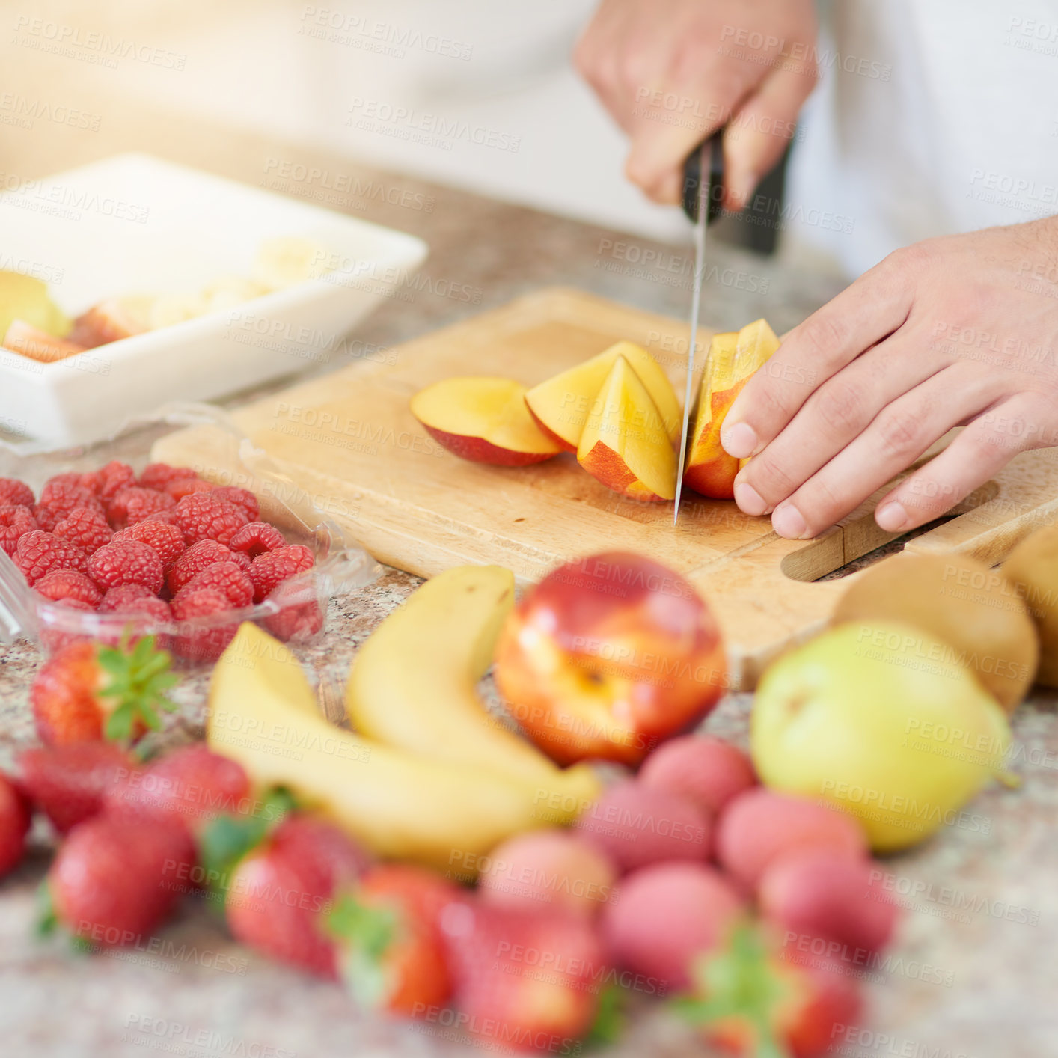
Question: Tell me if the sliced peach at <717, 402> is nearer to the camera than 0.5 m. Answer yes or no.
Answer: no

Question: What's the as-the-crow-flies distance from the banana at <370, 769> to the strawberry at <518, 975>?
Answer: 0.100 m

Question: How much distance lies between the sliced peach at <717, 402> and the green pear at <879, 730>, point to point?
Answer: 0.251 m

